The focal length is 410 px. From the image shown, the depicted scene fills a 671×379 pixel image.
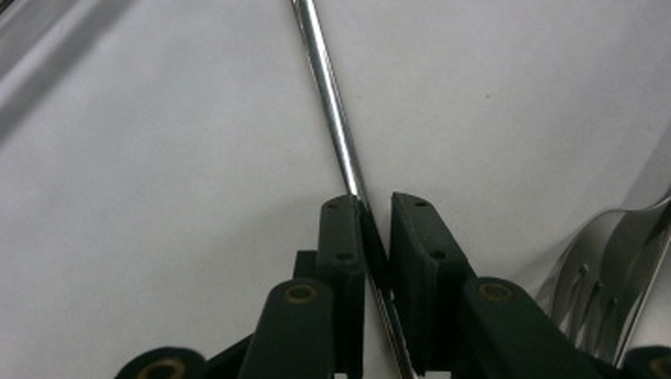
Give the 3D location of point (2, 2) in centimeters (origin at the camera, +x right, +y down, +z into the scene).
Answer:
(-8.7, -4.9, 10.9)

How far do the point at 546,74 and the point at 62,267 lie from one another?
144 millimetres

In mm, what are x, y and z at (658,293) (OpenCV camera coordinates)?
(81, 26, 99)

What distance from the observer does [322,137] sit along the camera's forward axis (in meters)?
0.114

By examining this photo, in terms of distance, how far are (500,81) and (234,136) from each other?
0.078m

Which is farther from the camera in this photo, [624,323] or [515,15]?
[515,15]

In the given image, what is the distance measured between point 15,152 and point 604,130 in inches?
6.47

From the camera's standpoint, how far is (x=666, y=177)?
11.8cm

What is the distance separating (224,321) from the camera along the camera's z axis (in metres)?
0.106

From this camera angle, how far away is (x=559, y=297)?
110 millimetres

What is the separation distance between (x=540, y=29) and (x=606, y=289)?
0.077m

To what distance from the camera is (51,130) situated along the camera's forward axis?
11.0 cm

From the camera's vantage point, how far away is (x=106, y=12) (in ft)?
0.376

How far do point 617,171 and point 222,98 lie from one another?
0.378 feet

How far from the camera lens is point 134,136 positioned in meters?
0.111

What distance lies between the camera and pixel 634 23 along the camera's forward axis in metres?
0.123

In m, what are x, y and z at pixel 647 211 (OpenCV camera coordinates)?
(0.089, 0.006, 0.114)

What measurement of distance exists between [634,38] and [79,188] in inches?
6.51

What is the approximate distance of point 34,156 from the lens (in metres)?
0.109
